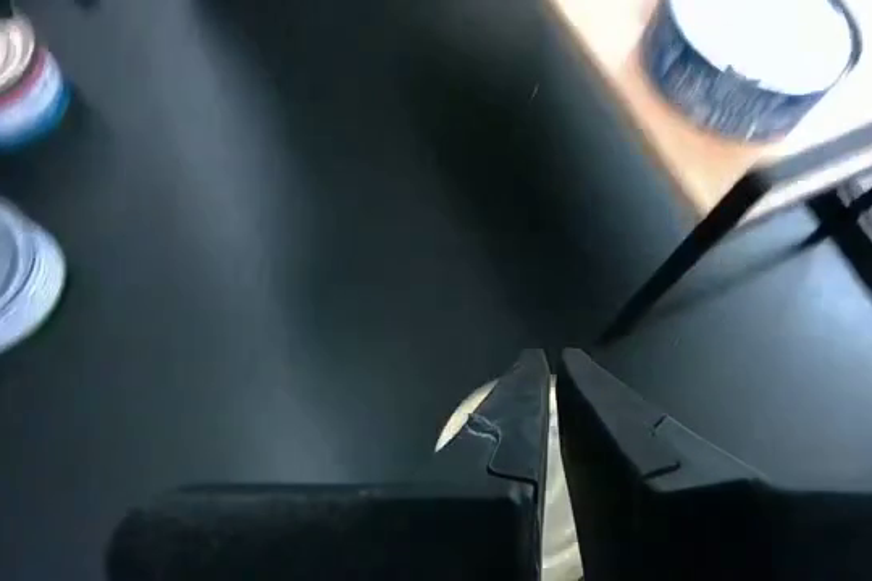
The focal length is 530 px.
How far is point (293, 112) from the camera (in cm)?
37.2
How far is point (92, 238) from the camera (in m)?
0.313
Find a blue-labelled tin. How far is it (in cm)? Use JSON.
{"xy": [745, 57], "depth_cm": 20.3}
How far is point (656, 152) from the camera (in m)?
0.221
